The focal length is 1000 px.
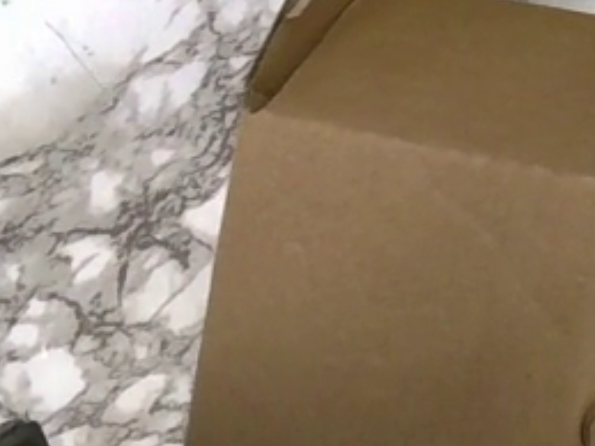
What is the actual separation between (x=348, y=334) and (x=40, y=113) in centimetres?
24.5

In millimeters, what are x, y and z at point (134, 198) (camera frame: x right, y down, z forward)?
(-55, -7, 354)

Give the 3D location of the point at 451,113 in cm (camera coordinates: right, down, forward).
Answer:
(2.2, -1.5, 14.2)

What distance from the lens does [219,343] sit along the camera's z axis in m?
0.14

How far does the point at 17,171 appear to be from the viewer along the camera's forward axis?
0.36 metres

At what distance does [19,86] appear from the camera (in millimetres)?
360

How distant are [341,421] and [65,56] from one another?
0.25 m

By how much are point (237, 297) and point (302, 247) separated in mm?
12

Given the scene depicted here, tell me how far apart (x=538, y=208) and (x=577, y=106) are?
23 millimetres

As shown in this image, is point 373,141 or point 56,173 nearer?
point 373,141

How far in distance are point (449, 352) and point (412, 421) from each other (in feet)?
0.04

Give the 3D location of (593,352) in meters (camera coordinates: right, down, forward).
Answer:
(0.040, 0.018, 0.131)

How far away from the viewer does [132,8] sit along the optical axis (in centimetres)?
35.6

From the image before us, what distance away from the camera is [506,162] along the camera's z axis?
0.13 meters

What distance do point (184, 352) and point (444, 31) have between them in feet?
0.69

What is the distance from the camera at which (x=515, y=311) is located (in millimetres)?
133

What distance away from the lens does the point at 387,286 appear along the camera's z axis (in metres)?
0.14

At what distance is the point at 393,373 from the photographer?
0.14 metres

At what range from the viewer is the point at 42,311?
35.7cm
